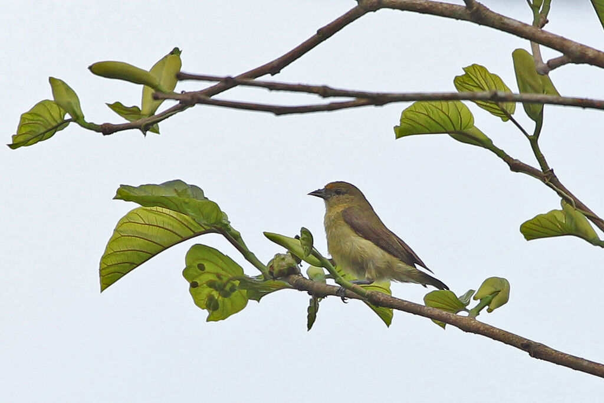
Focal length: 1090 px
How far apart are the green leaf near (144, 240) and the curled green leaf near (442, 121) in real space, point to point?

around 17.4 cm

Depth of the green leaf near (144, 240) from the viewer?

around 58.9 cm

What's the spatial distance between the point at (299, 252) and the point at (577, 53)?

around 17.8 cm

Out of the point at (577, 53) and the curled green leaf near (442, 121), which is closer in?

the point at (577, 53)

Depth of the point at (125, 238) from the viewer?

around 58.7 cm

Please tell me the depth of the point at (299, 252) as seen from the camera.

around 57.8 cm

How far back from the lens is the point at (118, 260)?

around 58.8 cm

